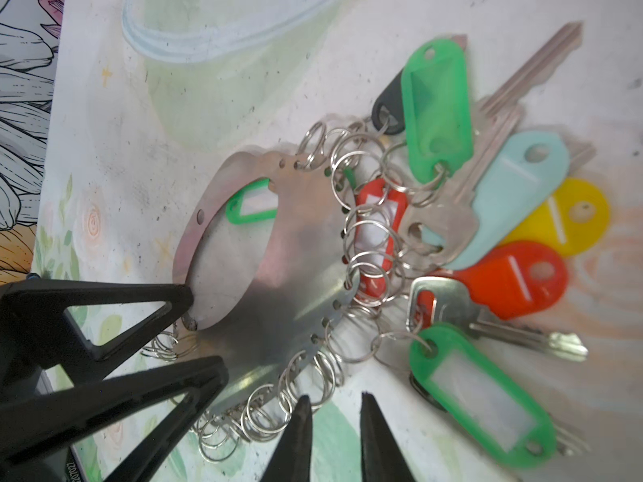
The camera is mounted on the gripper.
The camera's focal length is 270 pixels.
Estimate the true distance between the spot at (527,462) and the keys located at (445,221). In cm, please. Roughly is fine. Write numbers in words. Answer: Eight centimetres
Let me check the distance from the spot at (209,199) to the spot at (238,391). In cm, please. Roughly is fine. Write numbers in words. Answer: Eleven centimetres
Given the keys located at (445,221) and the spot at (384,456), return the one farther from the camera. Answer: The keys located at (445,221)
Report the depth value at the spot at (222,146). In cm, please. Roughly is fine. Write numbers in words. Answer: Seventeen centimetres
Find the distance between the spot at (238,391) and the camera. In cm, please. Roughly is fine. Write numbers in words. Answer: Sixteen centimetres
